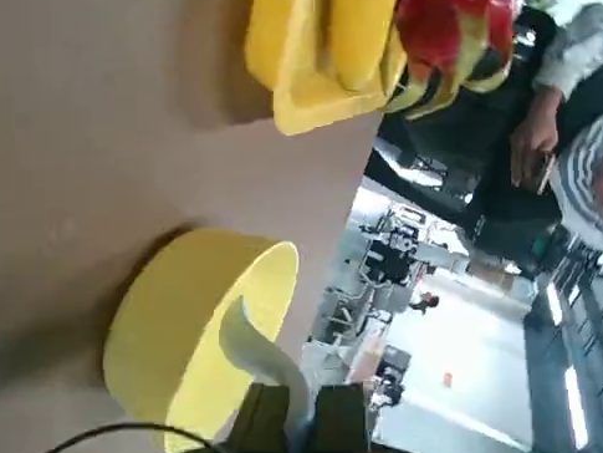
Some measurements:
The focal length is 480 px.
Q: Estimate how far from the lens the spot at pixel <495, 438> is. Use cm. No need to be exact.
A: 539 cm
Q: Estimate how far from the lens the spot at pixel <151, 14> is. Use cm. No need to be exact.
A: 17 cm
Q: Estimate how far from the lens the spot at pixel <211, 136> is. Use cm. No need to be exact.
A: 24 cm
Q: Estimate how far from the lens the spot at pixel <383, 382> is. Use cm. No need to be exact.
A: 262 cm
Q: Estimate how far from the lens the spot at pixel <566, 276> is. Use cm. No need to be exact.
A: 612 cm
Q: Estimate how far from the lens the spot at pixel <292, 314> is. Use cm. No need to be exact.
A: 55 cm
